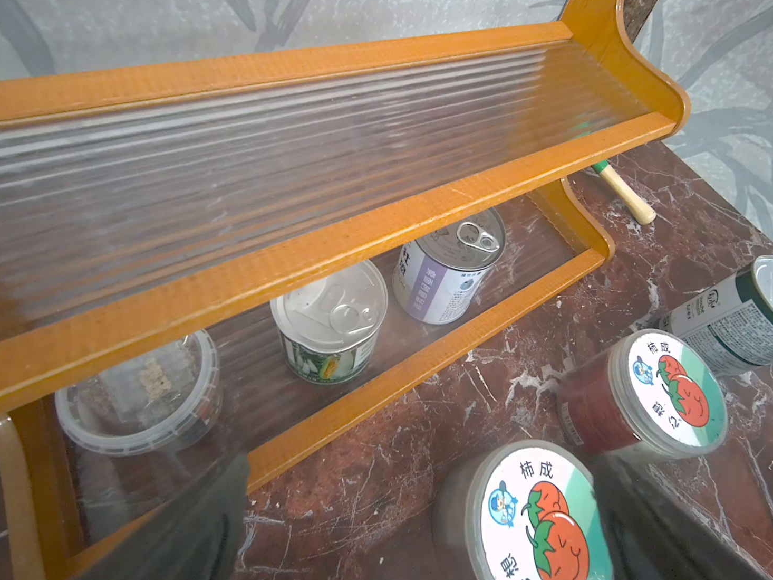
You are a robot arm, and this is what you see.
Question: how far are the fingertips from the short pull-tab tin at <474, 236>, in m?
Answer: Approx. 0.192 meters

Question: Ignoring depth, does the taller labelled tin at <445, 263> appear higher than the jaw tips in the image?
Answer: Yes

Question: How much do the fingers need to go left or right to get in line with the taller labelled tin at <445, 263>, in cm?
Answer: Right: 2.0 centimeters

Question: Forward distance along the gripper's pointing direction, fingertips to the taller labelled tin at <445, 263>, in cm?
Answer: Approx. 16.1 centimeters

